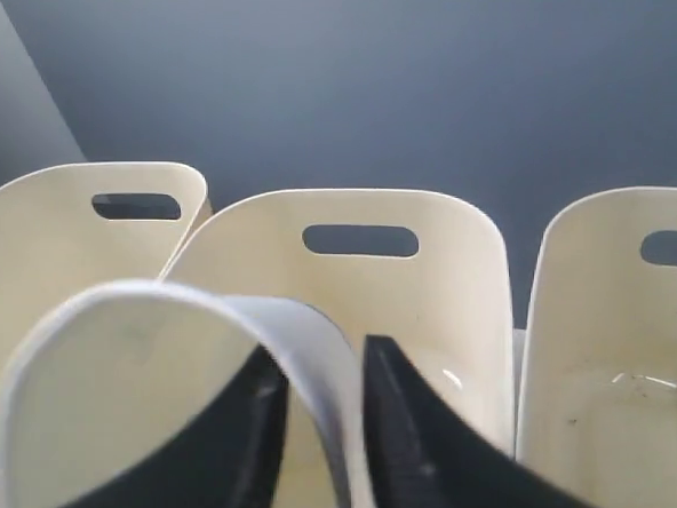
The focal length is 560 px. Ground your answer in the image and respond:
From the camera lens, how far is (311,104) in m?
0.717

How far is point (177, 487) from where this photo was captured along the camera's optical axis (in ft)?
0.218

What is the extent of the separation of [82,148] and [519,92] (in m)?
0.724

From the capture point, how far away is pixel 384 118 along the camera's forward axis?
2.271 ft

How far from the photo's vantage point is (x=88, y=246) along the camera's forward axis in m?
0.458

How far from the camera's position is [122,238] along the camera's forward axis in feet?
1.484

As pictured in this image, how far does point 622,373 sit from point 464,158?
375 mm

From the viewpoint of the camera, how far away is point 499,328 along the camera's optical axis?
0.846ft

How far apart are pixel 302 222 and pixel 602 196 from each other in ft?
0.566

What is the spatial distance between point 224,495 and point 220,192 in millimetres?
860

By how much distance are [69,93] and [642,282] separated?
0.854 m

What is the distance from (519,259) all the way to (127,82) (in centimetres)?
61.0

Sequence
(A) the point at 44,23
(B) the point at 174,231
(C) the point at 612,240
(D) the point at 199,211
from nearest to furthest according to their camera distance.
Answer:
1. (C) the point at 612,240
2. (D) the point at 199,211
3. (B) the point at 174,231
4. (A) the point at 44,23

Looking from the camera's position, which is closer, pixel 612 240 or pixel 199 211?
pixel 612 240

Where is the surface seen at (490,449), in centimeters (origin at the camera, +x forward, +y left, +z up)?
(7.9, -2.1, -2.6)

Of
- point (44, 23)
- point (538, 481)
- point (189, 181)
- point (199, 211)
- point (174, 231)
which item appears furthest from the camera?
point (44, 23)

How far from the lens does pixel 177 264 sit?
1.020 feet

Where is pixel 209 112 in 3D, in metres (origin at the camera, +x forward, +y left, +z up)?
(0.792, 0.183, 0.201)

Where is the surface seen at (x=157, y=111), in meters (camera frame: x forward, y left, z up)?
(0.830, 0.270, 0.212)

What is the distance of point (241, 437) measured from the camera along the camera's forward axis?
0.080m

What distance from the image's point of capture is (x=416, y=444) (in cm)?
8.0

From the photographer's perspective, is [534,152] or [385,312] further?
[534,152]

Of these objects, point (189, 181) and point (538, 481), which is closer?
point (538, 481)
